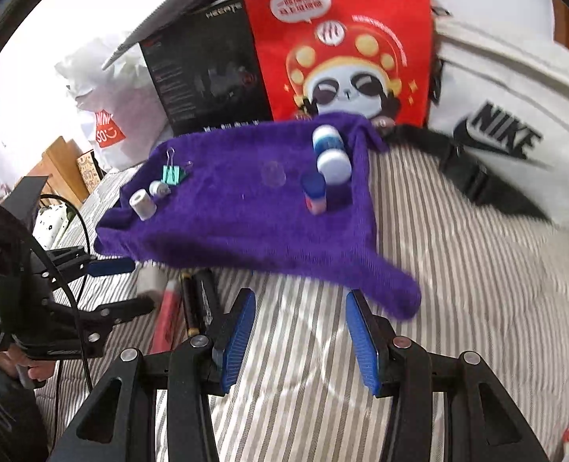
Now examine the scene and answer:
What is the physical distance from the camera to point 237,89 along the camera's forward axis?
12.86 inches

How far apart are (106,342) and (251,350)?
174mm

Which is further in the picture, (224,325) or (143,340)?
(143,340)

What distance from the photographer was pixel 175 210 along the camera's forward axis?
290 millimetres

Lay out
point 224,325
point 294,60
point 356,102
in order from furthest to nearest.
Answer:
point 356,102 → point 294,60 → point 224,325

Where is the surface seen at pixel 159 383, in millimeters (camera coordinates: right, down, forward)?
(-45, 53, 64)

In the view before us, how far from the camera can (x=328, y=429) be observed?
11.9 cm

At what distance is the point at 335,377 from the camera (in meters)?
0.144

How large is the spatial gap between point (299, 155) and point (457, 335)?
26.8 cm

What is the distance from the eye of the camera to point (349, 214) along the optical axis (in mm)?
227

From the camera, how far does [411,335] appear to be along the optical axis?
0.484 ft

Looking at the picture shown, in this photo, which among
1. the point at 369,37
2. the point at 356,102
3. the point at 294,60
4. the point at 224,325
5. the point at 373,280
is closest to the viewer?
the point at 224,325

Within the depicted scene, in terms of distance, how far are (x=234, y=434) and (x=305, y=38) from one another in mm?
406

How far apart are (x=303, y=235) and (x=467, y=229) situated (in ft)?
0.549

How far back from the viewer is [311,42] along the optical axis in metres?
0.235

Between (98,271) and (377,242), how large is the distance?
0.898 feet

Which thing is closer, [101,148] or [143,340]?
[143,340]

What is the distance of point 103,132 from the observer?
33.4 centimetres

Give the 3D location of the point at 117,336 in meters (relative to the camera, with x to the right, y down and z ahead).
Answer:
(-0.180, 0.110, 0.194)

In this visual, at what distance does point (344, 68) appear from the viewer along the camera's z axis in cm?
24.9

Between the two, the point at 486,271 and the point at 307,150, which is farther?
the point at 307,150

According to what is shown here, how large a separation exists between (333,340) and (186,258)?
152 millimetres

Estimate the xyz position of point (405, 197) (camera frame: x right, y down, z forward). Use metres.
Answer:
(0.127, -0.036, 0.233)
